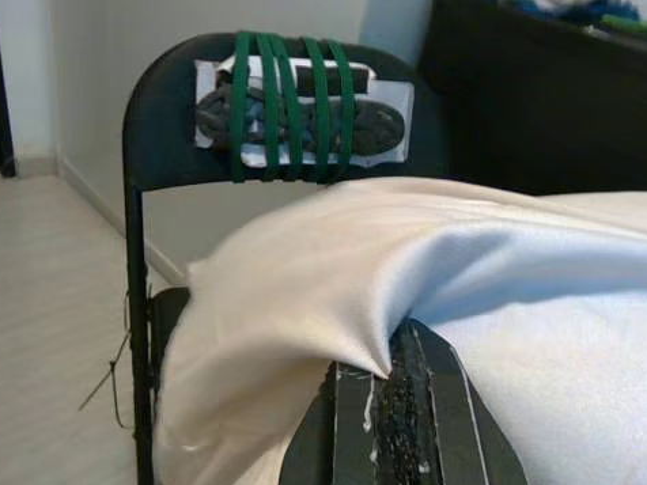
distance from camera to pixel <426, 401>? 7.9 cm
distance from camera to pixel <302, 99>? 65.2 cm
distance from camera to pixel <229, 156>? 65.6 cm
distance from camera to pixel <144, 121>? 62.4 cm
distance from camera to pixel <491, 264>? 10.6 cm
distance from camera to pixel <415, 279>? 9.8 cm
